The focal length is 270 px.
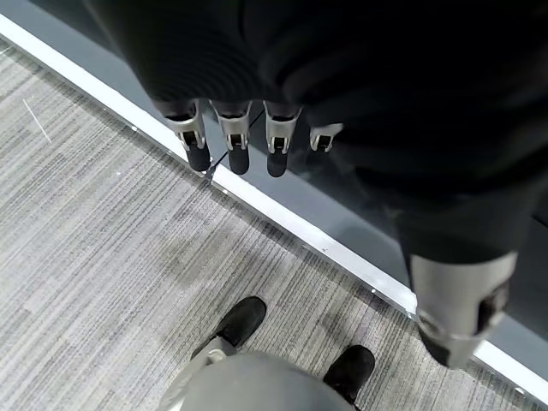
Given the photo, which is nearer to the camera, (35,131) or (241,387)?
(241,387)

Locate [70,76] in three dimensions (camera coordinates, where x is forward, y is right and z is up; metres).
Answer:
(0.548, -0.425, 0.294)

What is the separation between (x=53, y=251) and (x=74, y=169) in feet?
0.653

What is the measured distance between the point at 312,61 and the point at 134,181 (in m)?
0.699

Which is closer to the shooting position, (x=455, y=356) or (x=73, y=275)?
(x=455, y=356)

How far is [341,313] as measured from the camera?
611 millimetres

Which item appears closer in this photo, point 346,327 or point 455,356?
point 455,356

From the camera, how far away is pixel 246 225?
0.646 meters

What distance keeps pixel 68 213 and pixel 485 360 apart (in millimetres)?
898

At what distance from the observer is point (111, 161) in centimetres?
65.9

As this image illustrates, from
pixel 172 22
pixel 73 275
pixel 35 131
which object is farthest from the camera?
pixel 35 131

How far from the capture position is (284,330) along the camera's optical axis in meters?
0.586

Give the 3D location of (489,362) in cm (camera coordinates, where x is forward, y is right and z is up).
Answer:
(47.7, 37.8, -25.6)

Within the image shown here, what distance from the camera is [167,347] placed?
551mm

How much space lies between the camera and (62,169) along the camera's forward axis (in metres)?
0.640

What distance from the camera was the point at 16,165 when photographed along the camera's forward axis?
630 mm

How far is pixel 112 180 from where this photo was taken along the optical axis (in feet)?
2.114

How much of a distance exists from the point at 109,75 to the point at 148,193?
0.253 metres

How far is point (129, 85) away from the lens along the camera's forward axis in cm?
55.0

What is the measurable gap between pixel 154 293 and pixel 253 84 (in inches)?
23.62

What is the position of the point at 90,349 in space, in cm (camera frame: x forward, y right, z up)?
(53.6, -37.5, -25.9)

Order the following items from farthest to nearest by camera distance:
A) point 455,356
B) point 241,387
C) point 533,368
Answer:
point 533,368, point 241,387, point 455,356

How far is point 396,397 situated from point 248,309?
0.369 m
